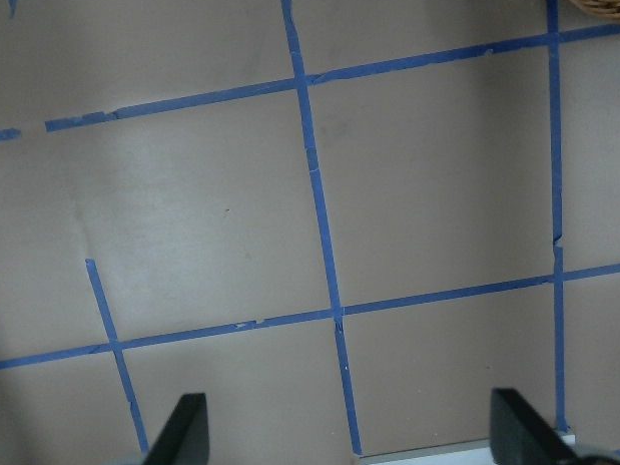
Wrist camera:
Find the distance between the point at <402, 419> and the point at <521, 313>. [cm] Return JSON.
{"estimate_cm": 18.2}
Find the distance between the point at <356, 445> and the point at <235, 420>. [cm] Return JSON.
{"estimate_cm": 14.5}
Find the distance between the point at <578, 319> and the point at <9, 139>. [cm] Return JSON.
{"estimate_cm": 61.5}
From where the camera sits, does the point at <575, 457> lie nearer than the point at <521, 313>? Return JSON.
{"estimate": true}
